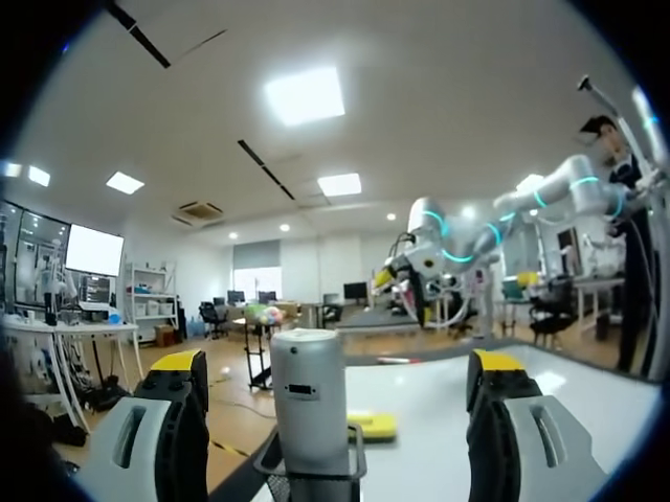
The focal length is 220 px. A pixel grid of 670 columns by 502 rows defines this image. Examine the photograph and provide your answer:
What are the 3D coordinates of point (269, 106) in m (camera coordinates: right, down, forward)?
(-0.659, -1.425, 1.632)

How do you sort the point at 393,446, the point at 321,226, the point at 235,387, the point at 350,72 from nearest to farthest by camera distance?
the point at 393,446 → the point at 350,72 → the point at 235,387 → the point at 321,226

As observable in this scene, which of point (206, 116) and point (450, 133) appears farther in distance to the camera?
point (450, 133)

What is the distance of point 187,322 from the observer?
4037 millimetres

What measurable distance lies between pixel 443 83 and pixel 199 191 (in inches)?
140.06

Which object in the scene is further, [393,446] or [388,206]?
[388,206]

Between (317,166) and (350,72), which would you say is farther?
(317,166)

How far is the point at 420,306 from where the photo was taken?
472 millimetres

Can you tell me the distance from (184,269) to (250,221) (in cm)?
201.6

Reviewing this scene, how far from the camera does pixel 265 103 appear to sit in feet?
5.201

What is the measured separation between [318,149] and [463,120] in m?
1.730

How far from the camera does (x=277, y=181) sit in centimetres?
303.6

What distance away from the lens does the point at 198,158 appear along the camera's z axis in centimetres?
212.9

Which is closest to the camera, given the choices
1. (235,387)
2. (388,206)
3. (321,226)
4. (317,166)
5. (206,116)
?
(206,116)

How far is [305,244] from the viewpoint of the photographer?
5356mm

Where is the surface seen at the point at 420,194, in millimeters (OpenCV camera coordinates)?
(1420, -1156, 3652)

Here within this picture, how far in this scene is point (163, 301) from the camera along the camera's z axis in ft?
11.565

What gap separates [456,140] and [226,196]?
3501mm

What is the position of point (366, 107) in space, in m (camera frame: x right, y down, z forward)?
(0.257, -1.474, 1.778)

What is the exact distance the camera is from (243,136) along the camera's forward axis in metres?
1.972

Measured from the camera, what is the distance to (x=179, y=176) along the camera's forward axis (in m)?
2.353

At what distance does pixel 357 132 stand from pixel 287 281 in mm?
3977

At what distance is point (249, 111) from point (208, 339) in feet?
14.404
